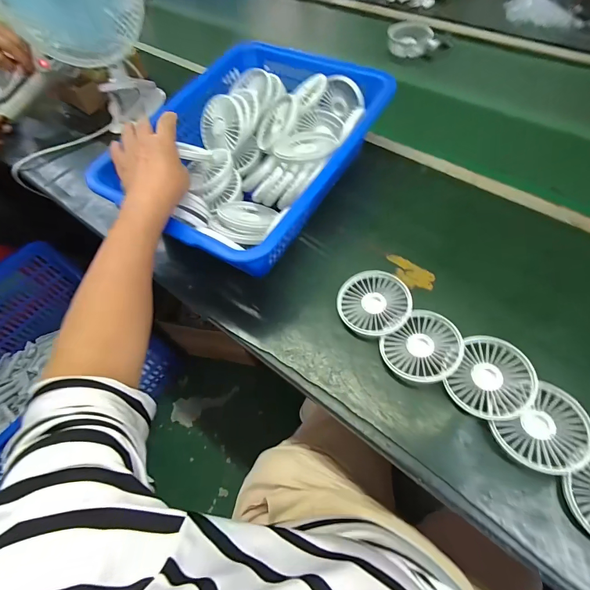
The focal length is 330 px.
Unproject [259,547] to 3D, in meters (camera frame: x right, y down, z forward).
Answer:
(-0.025, 0.179, 0.232)

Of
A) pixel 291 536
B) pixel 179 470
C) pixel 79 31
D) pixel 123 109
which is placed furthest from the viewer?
pixel 179 470

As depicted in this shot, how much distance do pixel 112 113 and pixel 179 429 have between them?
34.69 inches

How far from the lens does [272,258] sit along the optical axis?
1.423 feet

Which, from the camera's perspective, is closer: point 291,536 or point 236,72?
point 291,536

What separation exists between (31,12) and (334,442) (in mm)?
826

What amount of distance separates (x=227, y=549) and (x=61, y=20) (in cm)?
76.5

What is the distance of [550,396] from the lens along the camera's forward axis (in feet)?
1.13

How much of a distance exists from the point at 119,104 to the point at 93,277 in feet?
1.72

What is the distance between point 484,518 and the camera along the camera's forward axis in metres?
0.31

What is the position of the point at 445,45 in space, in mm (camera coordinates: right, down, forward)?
(316, -522, 684)

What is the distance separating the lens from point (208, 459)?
1.01 metres

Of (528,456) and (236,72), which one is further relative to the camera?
(236,72)

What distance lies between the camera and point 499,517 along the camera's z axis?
31.0cm

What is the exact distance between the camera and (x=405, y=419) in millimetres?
358

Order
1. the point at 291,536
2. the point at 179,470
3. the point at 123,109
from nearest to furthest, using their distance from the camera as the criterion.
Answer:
the point at 291,536
the point at 123,109
the point at 179,470

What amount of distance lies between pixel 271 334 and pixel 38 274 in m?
1.02

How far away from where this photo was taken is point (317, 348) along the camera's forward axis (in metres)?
0.41

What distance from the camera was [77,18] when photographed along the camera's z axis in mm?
540

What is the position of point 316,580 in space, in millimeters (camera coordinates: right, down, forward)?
(14, 188, 215)

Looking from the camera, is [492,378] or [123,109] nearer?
[492,378]

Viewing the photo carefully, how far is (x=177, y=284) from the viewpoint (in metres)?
0.46

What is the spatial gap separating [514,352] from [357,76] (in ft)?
1.41
